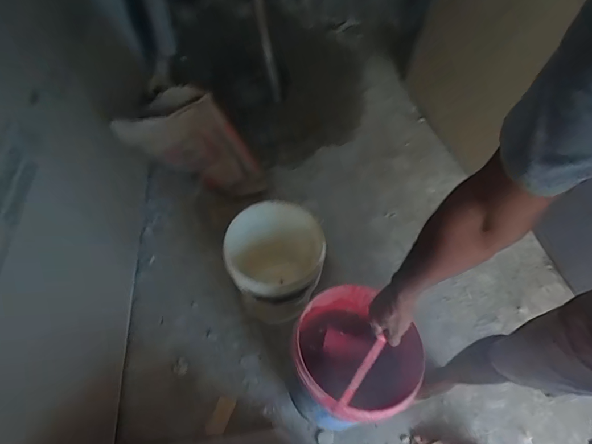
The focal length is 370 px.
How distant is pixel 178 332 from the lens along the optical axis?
128.8 cm

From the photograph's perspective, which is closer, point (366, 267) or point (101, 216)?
point (101, 216)

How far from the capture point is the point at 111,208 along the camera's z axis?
1.388m

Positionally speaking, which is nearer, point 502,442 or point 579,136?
point 579,136

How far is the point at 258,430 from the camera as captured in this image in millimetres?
1104

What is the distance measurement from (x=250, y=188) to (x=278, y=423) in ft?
2.919

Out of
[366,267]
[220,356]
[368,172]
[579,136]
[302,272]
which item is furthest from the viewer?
[368,172]

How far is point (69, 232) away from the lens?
1.261 m

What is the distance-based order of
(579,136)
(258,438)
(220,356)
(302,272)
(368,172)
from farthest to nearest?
(368,172), (302,272), (220,356), (258,438), (579,136)

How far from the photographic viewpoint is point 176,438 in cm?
107.7

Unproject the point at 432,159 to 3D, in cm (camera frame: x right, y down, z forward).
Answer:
(67.0, -31.0, 180.4)

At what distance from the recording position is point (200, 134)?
1344 millimetres

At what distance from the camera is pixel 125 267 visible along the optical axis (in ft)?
4.566

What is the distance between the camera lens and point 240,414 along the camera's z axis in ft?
3.705

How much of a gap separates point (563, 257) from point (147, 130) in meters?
1.444

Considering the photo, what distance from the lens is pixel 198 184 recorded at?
151.6 cm

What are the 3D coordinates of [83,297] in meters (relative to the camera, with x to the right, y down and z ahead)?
(-0.728, 0.258, 1.259)

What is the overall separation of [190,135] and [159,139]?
0.362 feet

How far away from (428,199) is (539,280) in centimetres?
54.3

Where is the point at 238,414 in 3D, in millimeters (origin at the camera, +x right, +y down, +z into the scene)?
(-177, 588, 1128)

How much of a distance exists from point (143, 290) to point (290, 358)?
57.8 cm

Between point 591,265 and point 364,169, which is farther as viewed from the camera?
point 364,169

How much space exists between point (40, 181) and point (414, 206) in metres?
1.435
